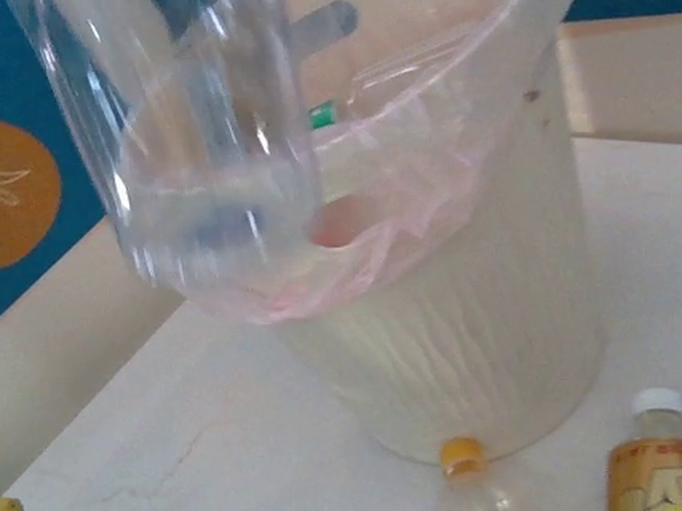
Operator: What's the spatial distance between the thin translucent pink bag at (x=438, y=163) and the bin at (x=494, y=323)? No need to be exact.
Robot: roughly 13 cm
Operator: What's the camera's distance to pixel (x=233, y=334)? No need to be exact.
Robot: roughly 70 cm
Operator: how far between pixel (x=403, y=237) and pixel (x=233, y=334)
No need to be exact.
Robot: roughly 45 cm
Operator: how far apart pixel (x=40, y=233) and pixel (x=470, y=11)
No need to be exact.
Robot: roughly 54 cm
